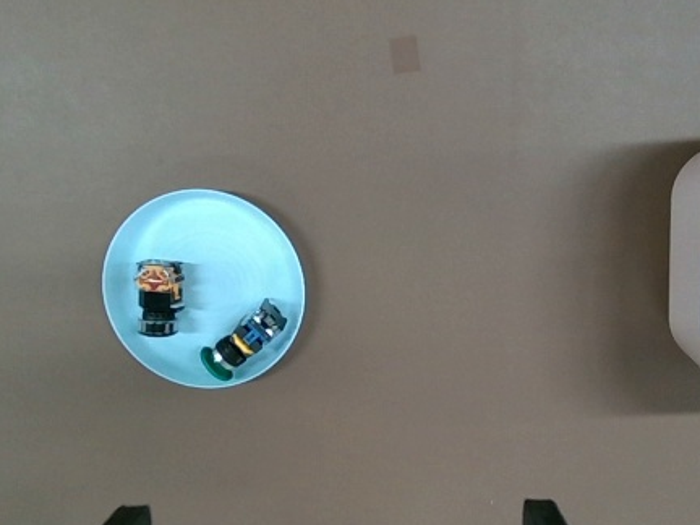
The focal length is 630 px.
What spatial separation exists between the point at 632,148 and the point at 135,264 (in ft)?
1.519

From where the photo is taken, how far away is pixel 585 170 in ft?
1.804

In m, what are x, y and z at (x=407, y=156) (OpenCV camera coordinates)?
(0.051, -0.094, 0.559)

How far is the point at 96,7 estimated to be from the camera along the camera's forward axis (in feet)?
1.825

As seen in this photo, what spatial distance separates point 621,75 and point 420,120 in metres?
0.177

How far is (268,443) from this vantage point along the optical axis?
2.030 feet

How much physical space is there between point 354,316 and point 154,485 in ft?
0.885

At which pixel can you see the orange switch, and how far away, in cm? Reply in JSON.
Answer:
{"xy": [161, 297], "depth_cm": 57.2}

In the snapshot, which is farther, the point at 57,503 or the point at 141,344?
the point at 57,503

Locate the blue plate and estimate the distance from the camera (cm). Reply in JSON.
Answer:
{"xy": [222, 239], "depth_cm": 58.3}

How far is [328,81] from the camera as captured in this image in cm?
55.3

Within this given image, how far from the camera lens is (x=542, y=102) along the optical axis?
0.542m

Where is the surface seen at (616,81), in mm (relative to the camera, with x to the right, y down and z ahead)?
(231, -156, 534)

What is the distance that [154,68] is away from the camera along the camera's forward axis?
22.12 inches

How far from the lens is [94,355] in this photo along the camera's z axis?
24.22 inches

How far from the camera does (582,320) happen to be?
0.574 m

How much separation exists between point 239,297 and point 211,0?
0.261m

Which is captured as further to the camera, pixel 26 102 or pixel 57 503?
pixel 57 503
